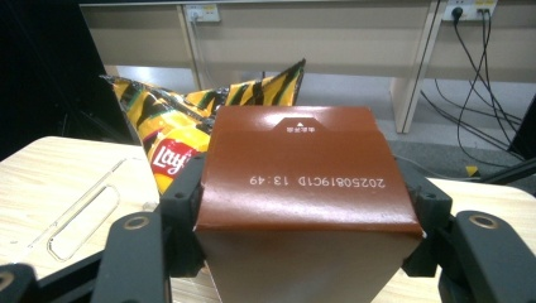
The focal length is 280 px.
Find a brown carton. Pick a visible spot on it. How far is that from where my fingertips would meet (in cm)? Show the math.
Where the fingertips would meet: at (289, 168), depth ~ 11.2 cm
Brown carton: at (310, 232), depth ~ 6.6 cm
Ahead = object depth - fingertip depth = 6.6 - 11.2 = -4.6 cm
Right of the fingertips ~ 0.1 cm
Down from the fingertips ~ 1.3 cm
Straight-line distance = sqrt(ahead**2 + right**2 + down**2) = sqrt((-4.6)**2 + 0.1**2 + 1.3**2) = 4.8 cm
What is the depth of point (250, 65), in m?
1.520
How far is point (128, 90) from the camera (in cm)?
20.5
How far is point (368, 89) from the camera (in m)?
1.979
